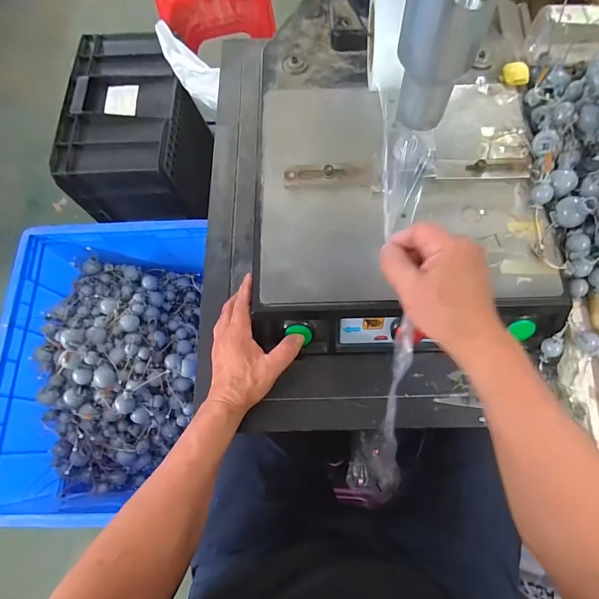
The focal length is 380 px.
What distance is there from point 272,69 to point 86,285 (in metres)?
0.58

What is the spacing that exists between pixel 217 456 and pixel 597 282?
1.621 ft

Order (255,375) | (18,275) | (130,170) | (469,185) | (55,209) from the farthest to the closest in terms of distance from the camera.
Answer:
(55,209) → (130,170) → (18,275) → (469,185) → (255,375)

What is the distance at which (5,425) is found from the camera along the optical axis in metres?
0.71

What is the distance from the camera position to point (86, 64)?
93.5cm

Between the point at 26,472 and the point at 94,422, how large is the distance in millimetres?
143

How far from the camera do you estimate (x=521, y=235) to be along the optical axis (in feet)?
1.53

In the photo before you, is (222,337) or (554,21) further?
(554,21)

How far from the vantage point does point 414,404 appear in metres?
0.49

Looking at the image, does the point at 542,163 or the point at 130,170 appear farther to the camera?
the point at 130,170

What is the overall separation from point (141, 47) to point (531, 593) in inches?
49.35

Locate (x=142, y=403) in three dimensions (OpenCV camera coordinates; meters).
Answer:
(-0.312, 0.210, 0.764)

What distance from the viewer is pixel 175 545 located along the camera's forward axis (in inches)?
14.25

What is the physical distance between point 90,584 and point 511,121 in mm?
720

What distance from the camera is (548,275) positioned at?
17.42 inches

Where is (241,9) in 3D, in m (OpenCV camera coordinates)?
(-0.152, -0.765, 1.060)

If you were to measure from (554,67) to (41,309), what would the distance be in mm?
985

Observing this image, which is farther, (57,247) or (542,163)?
(57,247)

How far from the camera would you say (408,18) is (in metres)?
0.32

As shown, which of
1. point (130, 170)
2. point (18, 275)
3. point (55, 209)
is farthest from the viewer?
point (55, 209)

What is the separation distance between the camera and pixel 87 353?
0.75 meters

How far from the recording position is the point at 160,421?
2.552ft

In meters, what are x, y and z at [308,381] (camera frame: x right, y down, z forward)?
(0.013, 0.111, 0.504)
